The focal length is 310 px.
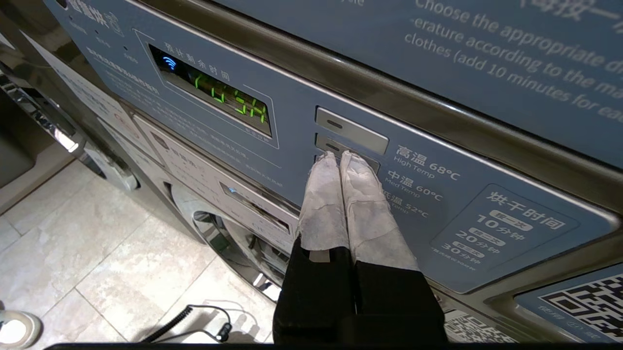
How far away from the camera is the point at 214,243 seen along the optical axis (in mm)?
699

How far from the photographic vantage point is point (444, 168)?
0.345ft

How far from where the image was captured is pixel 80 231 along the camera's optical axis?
134.5 centimetres

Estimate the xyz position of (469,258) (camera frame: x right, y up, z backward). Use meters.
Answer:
(0.069, -0.036, -0.141)

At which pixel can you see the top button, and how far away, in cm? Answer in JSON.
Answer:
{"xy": [351, 130], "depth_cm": 11.4}

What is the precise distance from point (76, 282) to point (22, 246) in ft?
1.081

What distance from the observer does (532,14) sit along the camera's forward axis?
0.202 feet

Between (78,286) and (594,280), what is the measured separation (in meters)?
1.578

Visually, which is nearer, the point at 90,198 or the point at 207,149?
the point at 207,149

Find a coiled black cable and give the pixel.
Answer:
[171, 324]

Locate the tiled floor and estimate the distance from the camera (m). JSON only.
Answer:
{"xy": [73, 243], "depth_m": 1.322}

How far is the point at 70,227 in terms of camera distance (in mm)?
1355

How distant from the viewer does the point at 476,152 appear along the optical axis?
0.095 meters

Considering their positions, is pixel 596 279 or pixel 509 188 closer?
pixel 509 188

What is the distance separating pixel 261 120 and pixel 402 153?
64 mm

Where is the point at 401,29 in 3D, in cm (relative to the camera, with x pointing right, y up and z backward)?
(2.2, 3.7, -7.8)

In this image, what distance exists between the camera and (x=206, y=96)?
153 millimetres

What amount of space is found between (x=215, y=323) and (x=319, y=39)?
3.872 feet

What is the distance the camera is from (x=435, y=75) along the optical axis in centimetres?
8.3

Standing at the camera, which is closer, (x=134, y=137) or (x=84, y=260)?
(x=134, y=137)
